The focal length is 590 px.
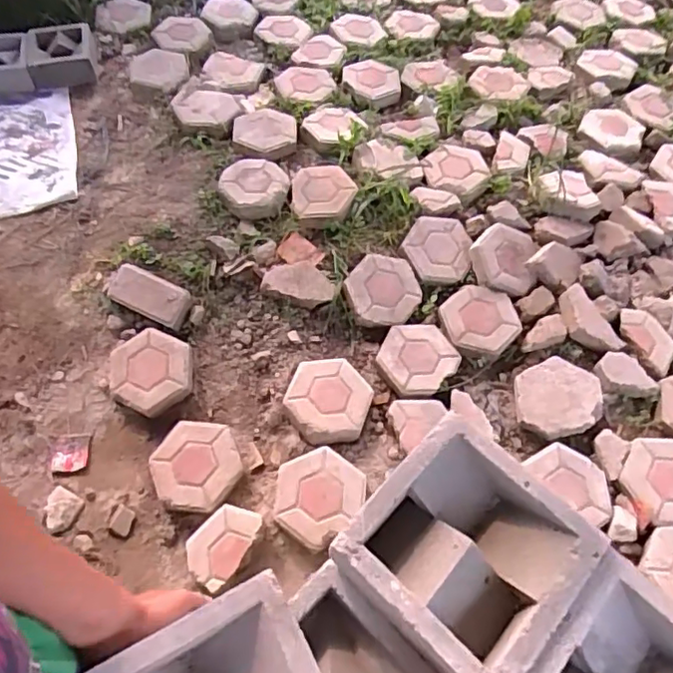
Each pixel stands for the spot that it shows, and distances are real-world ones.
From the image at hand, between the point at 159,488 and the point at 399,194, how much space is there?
98.1cm

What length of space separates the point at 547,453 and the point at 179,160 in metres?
1.278

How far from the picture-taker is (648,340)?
5.069 ft

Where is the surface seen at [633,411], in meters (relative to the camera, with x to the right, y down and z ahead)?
(0.726, 0.180, 1.486)

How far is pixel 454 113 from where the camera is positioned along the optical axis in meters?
1.870

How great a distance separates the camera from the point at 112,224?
1589mm

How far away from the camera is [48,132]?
173.3 cm

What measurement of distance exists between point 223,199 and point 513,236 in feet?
2.641

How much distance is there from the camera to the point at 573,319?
5.121 feet

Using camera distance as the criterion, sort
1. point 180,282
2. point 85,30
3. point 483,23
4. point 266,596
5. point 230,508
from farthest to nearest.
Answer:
1. point 483,23
2. point 85,30
3. point 180,282
4. point 230,508
5. point 266,596

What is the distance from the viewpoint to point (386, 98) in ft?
6.212

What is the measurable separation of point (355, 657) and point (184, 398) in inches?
35.38

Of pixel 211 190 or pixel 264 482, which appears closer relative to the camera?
pixel 264 482

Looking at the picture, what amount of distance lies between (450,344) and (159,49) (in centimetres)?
133.2

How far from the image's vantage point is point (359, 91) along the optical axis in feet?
6.453

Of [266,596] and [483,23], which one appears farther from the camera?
[483,23]

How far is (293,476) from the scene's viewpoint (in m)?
1.359

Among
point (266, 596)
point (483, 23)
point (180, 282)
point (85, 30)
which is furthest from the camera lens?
point (483, 23)

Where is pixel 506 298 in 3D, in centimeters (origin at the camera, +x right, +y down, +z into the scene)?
(45.1, -10.3, 158.4)

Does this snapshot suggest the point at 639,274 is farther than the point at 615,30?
No

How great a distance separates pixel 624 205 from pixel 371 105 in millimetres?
829

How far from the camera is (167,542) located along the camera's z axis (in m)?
1.326

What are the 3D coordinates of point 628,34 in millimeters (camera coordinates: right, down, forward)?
(1083, -1124, 2159)
